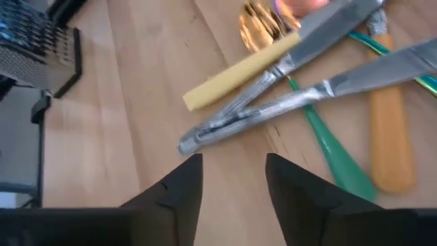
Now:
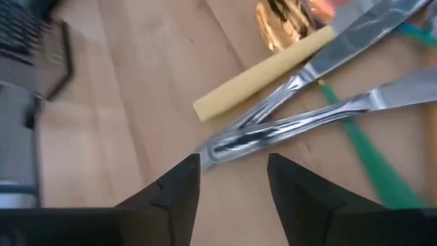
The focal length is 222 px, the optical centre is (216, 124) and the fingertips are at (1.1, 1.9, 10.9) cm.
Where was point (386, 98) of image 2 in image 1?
[341, 86]
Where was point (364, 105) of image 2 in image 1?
[323, 93]
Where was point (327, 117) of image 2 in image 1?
[291, 103]
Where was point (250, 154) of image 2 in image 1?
[229, 139]
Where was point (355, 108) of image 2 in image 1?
[315, 96]
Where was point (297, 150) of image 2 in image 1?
[267, 134]
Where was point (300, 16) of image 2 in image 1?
[272, 22]
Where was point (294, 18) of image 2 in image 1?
[268, 24]
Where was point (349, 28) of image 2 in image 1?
[312, 33]
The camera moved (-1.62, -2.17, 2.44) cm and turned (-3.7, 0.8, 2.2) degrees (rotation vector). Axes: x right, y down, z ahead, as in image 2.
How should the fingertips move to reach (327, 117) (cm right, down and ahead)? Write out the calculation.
Match in image 1: (291, 103)
Lens distortion: small
Corrected for the turn = (291, 103) rotated by (3.7, -0.8, -2.2) degrees = (287, 86)
Disparity in x = 287 - 327 = -40 px
Pixels from centre = 287 - 216 = 71 px
Depth = (focal length · move right - pixels from centre · move ahead) / disparity = (222 · (-1.62) - 71 · 2.44) / (-40) = (-359.64 - 173.24) / (-40) = -532.88 / (-40) = 13.3 cm
Right of the camera = (x - centre x) · depth / focal length = (327 - 216) · 13.3 / 222 = 6.7 cm
Down from the camera = (y - centre y) · depth / focal length = (117 - 124) · 13.3 / 222 = -0.4 cm
From the fingertips = (right, down, depth) - fingertips = (6.7, -0.4, 13.3) - (1.1, 1.9, 10.9) = (5.6, -2.3, 2.4) cm
Would closing now pinch that exact spot? no
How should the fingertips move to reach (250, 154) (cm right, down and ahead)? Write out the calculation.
Match in image 1: (229, 139)
Lens distortion: small
Corrected for the turn = (229, 139) rotated by (3.7, -0.8, -2.2) degrees = (226, 124)
Disparity in y = 124 - 154 = -30 px
Pixels from centre = 124 - 124 = 0 px
Depth = (focal length · move down - pixels from centre · move ahead) / disparity = (222 · (-2.17) - 0 · 2.44) / (-30) = (-481.74 - 0) / (-30) = -481.74 / (-30) = 16.1 cm
Right of the camera = (x - centre x) · depth / focal length = (250 - 216) · 16.1 / 222 = 2.5 cm
Down from the camera = (y - centre y) · depth / focal length = (154 - 124) · 16.1 / 222 = 2.2 cm
From the fingertips = (right, down, depth) - fingertips = (2.5, 2.2, 16.1) - (1.1, 1.9, 10.9) = (1.4, 0.3, 5.2) cm
Would closing now pinch that exact spot? no
